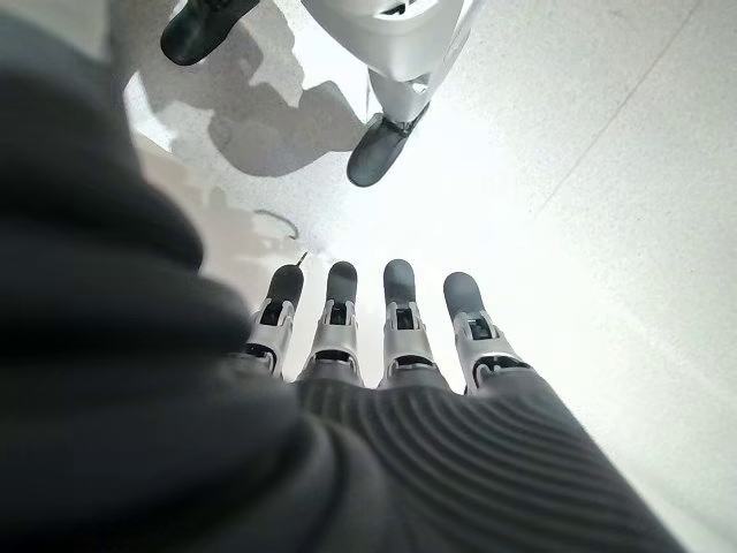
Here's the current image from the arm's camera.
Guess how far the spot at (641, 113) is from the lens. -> 512 millimetres
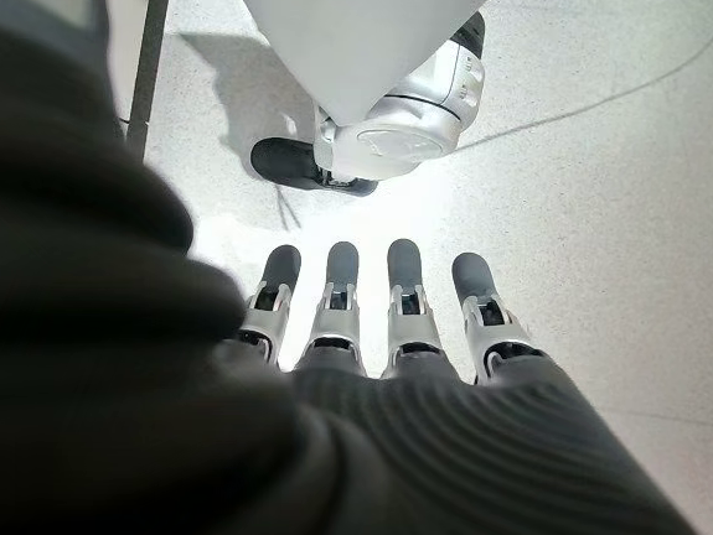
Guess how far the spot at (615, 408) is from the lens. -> 568 millimetres
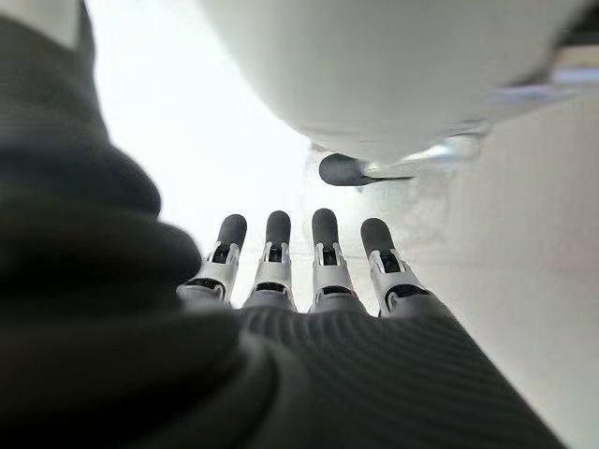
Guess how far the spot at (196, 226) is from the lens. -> 535 millimetres
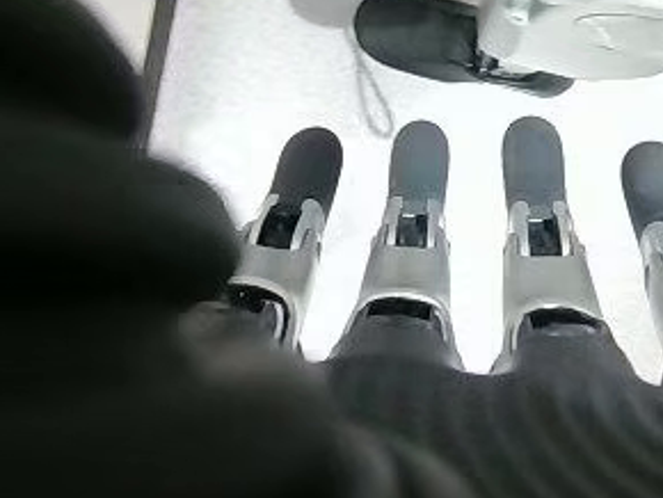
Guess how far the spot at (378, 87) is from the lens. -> 488 millimetres
